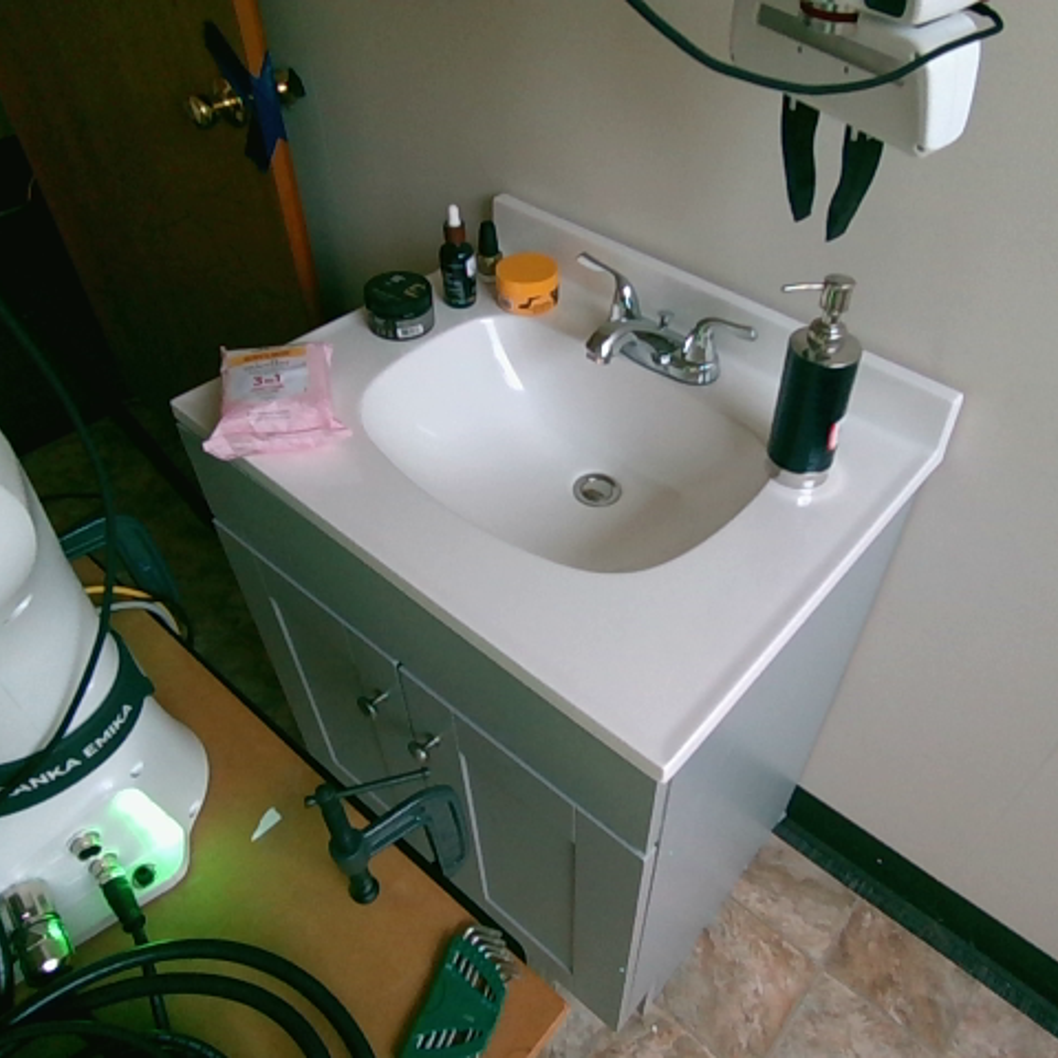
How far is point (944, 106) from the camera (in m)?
0.525
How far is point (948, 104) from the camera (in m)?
0.526
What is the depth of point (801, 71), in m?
0.601
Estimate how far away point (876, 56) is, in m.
0.546
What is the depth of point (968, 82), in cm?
52.5
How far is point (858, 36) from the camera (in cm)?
55.0
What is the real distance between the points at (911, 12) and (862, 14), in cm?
4.2
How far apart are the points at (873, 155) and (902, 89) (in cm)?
7.1
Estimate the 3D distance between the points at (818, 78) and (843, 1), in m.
0.058
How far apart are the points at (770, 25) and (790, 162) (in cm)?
9.5
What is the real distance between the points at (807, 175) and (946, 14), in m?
0.180
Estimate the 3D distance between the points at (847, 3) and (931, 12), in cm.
6.8
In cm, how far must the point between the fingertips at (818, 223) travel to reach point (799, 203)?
2.2
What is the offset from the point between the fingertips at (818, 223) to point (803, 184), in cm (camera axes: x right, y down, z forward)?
-1.4, -2.7, -1.0
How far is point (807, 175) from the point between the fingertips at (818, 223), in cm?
3.7
